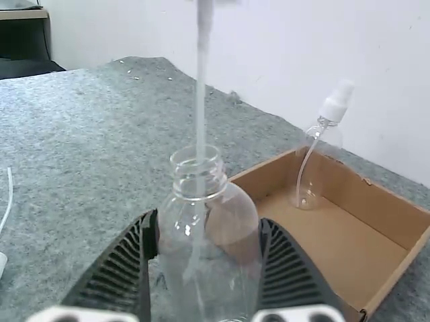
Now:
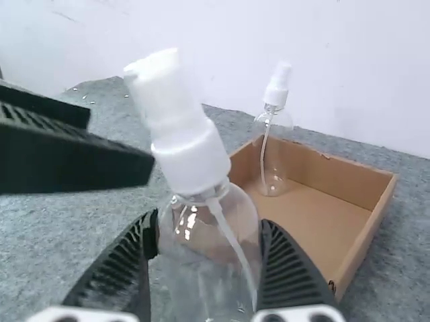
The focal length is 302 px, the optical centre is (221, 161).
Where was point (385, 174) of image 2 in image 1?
[426, 212]
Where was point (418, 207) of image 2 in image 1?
out of view
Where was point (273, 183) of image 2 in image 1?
[305, 196]
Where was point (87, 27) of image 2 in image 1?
[145, 3]
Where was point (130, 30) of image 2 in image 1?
[187, 15]
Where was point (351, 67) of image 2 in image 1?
[407, 96]
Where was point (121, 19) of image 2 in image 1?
[181, 3]
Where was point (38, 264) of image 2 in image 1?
[67, 224]
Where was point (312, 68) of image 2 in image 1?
[364, 89]
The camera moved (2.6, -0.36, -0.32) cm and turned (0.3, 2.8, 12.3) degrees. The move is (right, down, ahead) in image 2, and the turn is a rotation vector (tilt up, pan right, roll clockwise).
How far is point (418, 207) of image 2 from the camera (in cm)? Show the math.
Match in image 1: out of view, so can't triangulate
Depth ≈ 32.5 cm
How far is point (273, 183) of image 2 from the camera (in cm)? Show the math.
Match in image 1: (305, 196)
Lens distortion: small
With the camera's turn undone = (305, 196) rotated by (-0.3, -2.8, -12.3) degrees = (295, 180)
Disparity in x = 295 - 273 = 22 px
Pixels from centre = 295 - 221 = 74 px
Depth = (focal length · move right - pixels from centre · move ahead) / disparity = (302 · 2.6 - 74 · (-0.32)) / 22 = (785.2 - (-23.68)) / 22 = 808.88 / 22 = 36.8 cm
